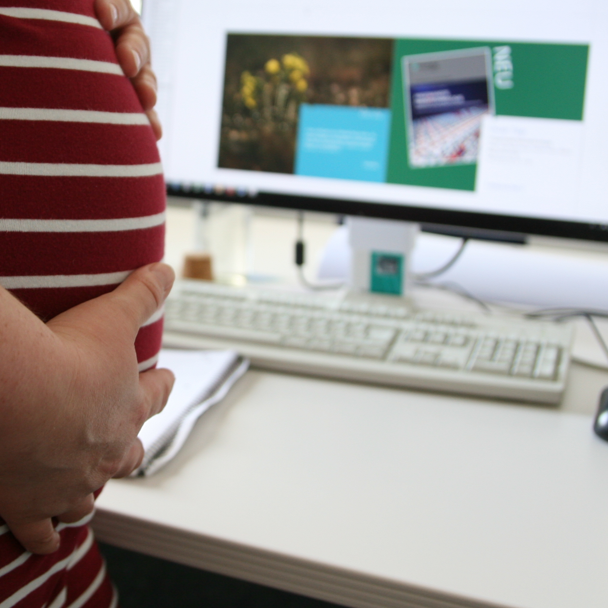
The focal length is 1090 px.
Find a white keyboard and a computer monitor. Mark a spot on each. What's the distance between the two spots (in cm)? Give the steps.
White keyboard: pixel (374, 340), depth ≈ 102.7 cm
Computer monitor: pixel (413, 59), depth ≈ 110.5 cm
Offset across the image ≈ 28.2 cm
Depth offset = 110.5 − 102.7 = 7.8 cm
Total distance = √(offset across the image² + depth offset²) = √(28.2² + 7.8²) = 29.3 cm
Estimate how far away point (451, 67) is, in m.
1.09
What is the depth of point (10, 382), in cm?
52.7
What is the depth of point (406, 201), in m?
1.13
